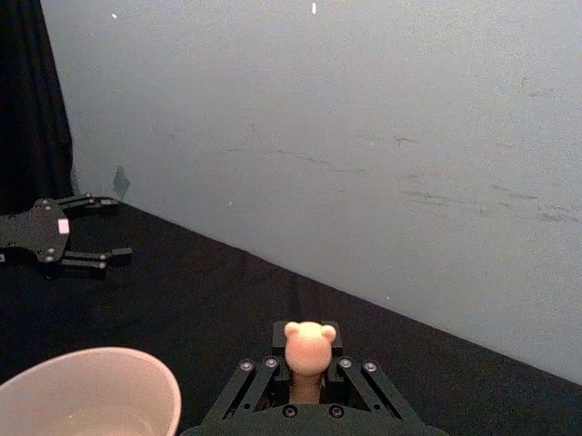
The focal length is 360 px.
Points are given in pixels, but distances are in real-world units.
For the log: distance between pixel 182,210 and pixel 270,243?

~0.219 meters

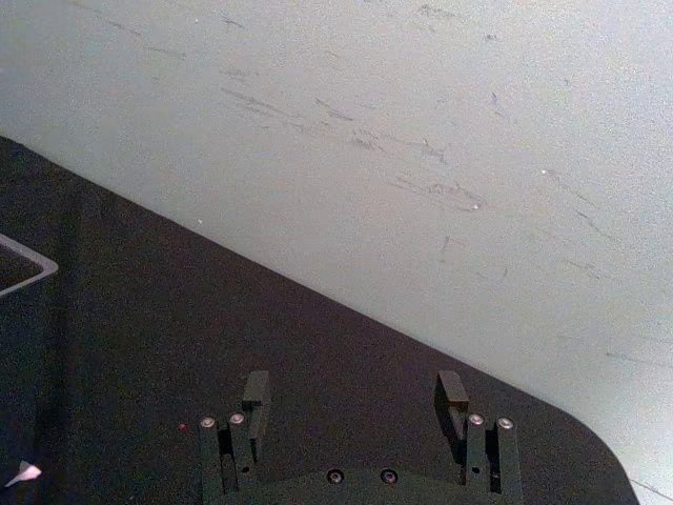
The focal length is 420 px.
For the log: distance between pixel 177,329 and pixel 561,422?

~0.360 meters

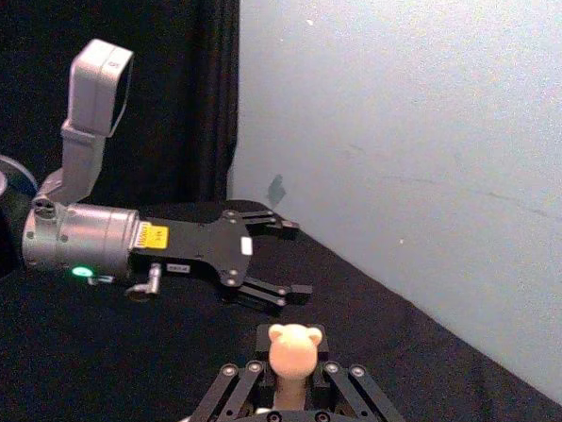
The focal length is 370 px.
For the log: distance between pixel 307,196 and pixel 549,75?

~0.419 meters

